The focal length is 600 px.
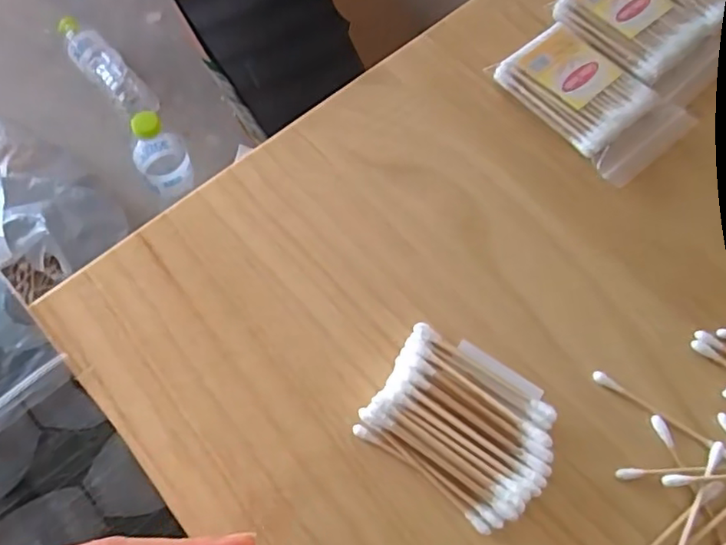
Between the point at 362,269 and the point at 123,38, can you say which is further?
the point at 123,38

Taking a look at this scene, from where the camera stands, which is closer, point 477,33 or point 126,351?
point 126,351

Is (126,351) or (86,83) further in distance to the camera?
(86,83)

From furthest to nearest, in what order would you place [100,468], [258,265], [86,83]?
1. [86,83]
2. [258,265]
3. [100,468]

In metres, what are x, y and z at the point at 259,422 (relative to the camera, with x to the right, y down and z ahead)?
(-0.045, 0.065, 0.262)

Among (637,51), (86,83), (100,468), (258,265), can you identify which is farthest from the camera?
(86,83)

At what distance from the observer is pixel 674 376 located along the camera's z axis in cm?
27.4

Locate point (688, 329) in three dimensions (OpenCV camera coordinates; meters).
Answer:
(0.152, 0.027, 0.282)

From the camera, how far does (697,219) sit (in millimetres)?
303

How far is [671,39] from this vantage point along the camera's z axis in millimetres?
332

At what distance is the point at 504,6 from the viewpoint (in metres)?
0.359

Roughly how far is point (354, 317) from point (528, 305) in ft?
0.272

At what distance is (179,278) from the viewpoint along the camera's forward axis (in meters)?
0.287

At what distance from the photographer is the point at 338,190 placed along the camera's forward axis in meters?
0.310

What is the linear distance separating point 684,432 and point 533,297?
3.41 inches

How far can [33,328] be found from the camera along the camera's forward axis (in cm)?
27.1

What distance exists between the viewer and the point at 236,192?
30.6cm

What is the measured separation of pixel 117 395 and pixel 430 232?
6.48 inches

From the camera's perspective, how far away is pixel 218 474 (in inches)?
9.96

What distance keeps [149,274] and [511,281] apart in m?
0.174

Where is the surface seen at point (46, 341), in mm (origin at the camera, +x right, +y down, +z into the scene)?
(-142, 31, 270)

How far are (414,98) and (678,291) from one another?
16.8cm

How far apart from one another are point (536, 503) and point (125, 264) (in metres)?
0.214
